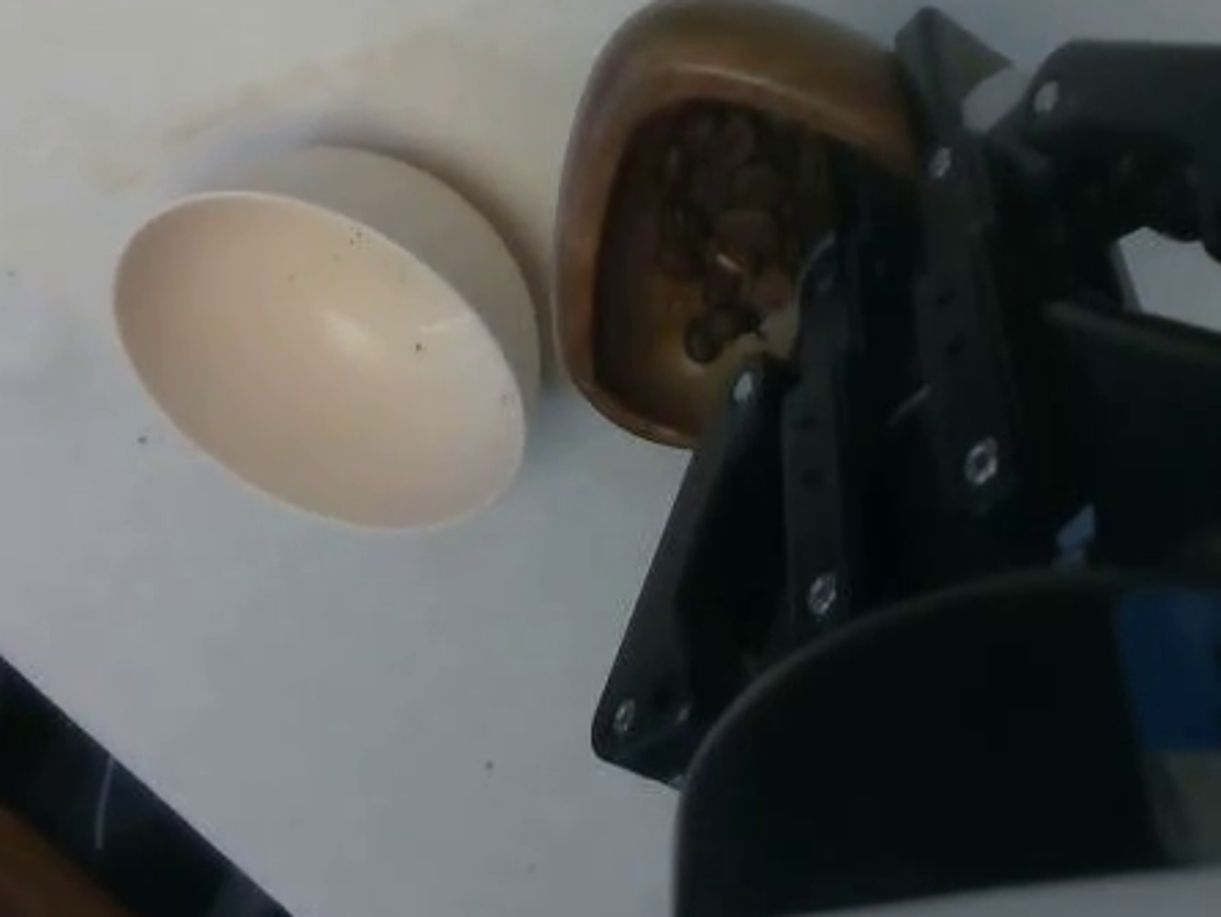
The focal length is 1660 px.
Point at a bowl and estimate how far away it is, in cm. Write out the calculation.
Location: (329, 365)
Endpoints: (119, 338), (537, 338)
Size in the image = 537 - 119 = 418 px
Real size: about 11.5 cm
Depth = focal length * real size / size in the image = 1660 * 11.5 / 418 = 45.7 cm
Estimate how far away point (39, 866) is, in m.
0.91
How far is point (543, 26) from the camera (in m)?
0.42
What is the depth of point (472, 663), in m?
0.61
